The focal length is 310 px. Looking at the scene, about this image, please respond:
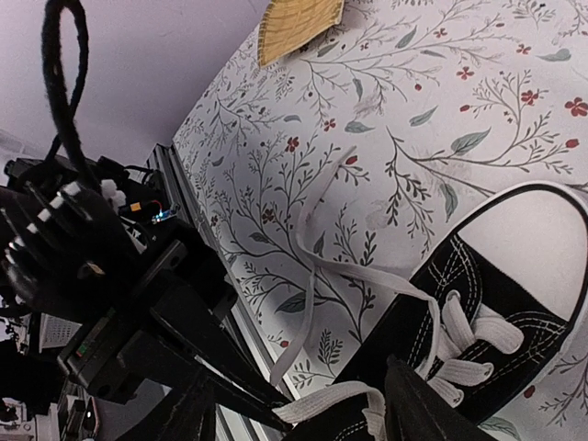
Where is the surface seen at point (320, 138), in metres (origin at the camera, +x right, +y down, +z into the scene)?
(0.023, -0.075, 0.286)

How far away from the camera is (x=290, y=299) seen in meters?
0.24

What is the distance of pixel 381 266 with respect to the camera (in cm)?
20.0

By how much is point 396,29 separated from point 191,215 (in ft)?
1.09

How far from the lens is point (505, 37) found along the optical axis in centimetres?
18.3

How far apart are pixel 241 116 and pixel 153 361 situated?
360mm

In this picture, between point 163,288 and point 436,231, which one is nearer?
point 163,288

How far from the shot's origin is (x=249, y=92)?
422 mm

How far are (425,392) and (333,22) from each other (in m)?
0.35

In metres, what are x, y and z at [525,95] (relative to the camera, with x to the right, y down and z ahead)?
(0.158, -0.085, 0.164)

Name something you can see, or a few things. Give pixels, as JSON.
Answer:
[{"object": "lace", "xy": [322, 401]}]

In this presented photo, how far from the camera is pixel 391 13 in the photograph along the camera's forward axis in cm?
28.3

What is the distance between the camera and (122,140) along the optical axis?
604 mm

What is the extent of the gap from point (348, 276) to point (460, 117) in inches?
5.49

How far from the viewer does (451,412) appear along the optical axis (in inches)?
2.27

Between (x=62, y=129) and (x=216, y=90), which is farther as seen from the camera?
(x=216, y=90)

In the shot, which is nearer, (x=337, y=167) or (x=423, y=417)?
(x=423, y=417)

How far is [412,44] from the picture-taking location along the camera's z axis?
0.815ft
